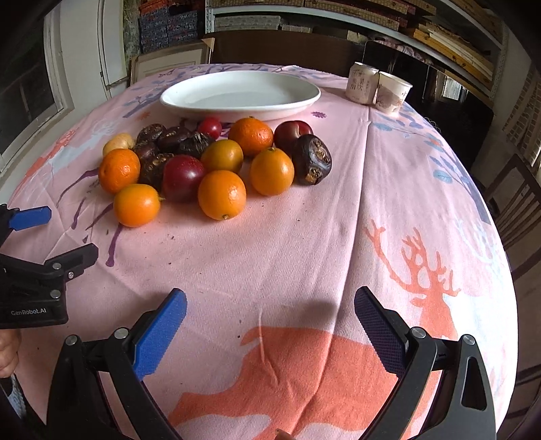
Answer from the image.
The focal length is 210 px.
The spot at pixel (205, 156) sits 16.2 centimeters from the camera.
Relative to the camera, the spot at pixel (291, 189) sits at a depth of 17.9 centimeters.
In camera coordinates, the spot at pixel (396, 279) has a depth of 13.0 centimeters.
The spot at pixel (244, 136) and the spot at pixel (397, 328) sit about 18.1 centimeters from each other.
The direct distance between the spot at pixel (118, 208) and the spot at pixel (205, 156) works out to 8.4 centimeters.
In camera coordinates, the spot at pixel (397, 328) has a depth of 6.7 centimeters.
From where the picture was taken, the spot at pixel (127, 238) is about 13.8 centimeters away.
